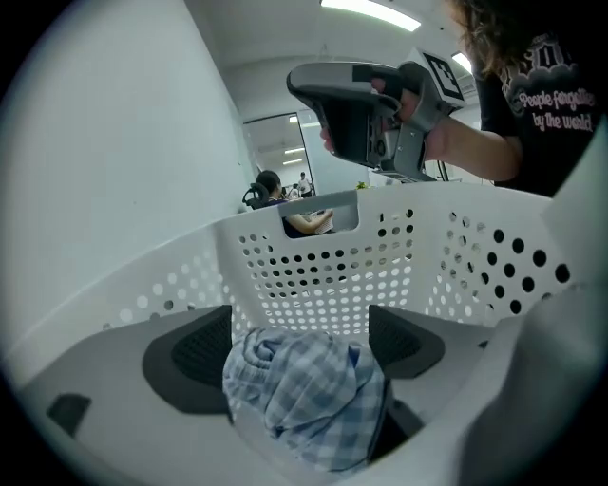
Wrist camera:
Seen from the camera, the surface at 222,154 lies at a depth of ninety-one centimetres.
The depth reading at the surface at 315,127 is two hundred nineteen centimetres.
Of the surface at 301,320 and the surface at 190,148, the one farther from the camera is the surface at 190,148.
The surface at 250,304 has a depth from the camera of twenty-one centimetres.
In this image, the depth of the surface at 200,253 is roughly fifteen centimetres.
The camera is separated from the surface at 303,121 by two hundred twelve centimetres.
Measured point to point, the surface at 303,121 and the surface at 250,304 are two hundred ninety-four centimetres apart.
